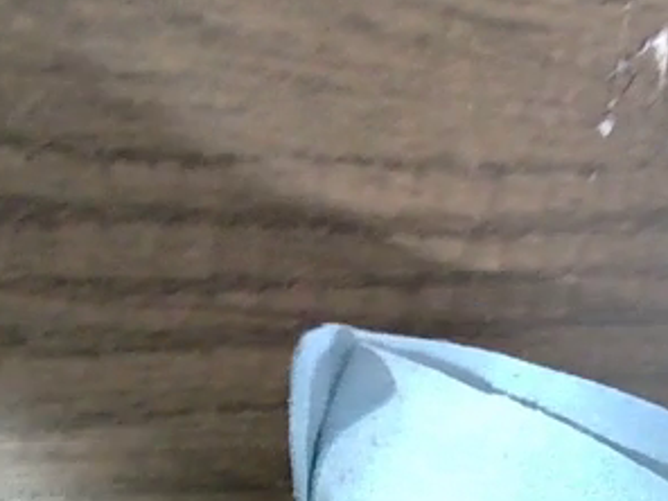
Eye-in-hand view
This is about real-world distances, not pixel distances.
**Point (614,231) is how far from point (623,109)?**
0.023 metres

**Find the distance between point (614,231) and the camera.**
0.169 metres

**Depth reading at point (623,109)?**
0.165 metres

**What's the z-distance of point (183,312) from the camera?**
0.131 metres

